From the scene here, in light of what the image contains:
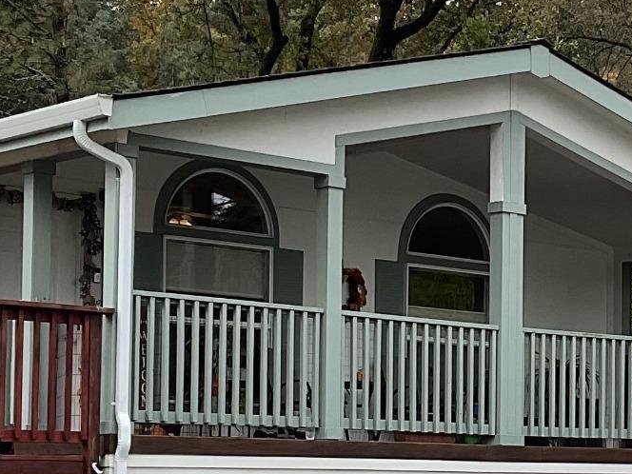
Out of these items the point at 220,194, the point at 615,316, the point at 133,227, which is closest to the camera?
the point at 133,227

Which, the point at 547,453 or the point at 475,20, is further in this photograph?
the point at 475,20

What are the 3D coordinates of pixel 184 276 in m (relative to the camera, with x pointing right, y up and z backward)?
(-1.09, -0.33, -13.76)

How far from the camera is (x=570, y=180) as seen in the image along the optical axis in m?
15.2

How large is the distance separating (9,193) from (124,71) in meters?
17.8

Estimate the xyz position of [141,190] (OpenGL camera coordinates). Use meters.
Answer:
(-1.43, 0.38, -13.60)

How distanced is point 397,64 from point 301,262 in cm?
270

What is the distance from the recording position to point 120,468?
10.8 metres

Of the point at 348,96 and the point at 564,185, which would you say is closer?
the point at 348,96

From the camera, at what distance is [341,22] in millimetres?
29827

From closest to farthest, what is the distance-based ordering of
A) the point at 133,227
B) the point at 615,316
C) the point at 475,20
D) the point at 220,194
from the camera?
the point at 133,227, the point at 220,194, the point at 615,316, the point at 475,20

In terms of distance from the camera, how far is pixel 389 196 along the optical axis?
605 inches

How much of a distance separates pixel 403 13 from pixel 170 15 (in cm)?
441

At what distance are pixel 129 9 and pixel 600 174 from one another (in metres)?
18.5

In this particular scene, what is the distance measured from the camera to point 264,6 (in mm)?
30261

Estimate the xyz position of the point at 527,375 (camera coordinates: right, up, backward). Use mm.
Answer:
(1838, -1202, -14334)

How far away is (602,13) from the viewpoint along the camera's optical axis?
101ft

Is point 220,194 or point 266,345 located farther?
point 220,194

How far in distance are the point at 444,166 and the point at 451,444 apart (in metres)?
3.41

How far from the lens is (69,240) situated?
43.9 ft

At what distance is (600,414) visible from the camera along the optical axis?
13991 millimetres

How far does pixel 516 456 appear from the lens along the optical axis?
1310cm

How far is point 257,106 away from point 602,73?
76.1 ft
